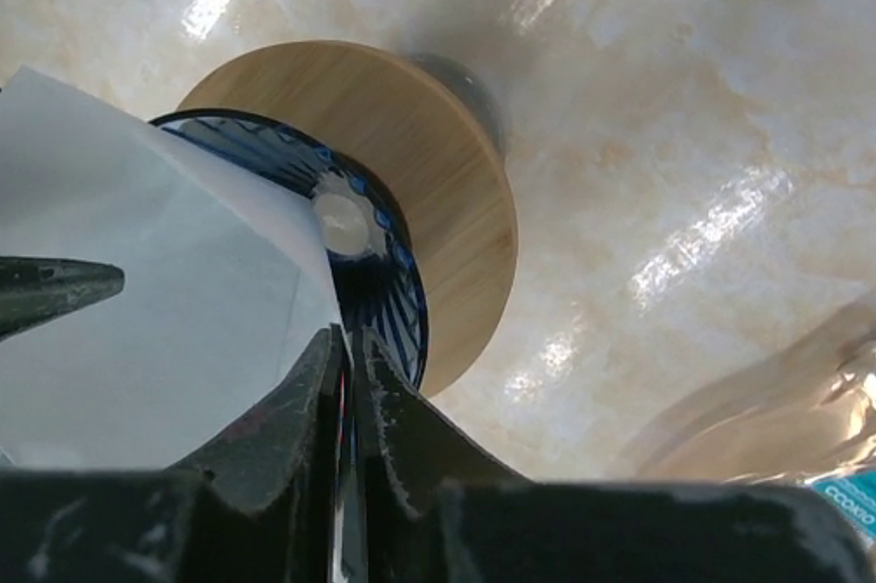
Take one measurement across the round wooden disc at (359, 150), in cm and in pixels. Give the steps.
Real size ≈ 10.1 cm
Opposite edges: (272, 47), (500, 316)
Size in pixels = √((500 - 272)² + (316 - 47)²) = 353 px
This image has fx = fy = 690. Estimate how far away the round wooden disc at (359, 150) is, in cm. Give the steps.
Distance from the camera = focal length · real size / size in pixels = 690 · 10.1 / 353 = 19.7 cm
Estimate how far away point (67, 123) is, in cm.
13.2
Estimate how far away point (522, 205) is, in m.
0.33
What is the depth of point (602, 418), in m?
0.35
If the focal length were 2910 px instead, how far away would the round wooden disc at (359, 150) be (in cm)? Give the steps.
Distance from the camera = focal length · real size / size in pixels = 2910 · 10.1 / 353 = 83.3 cm
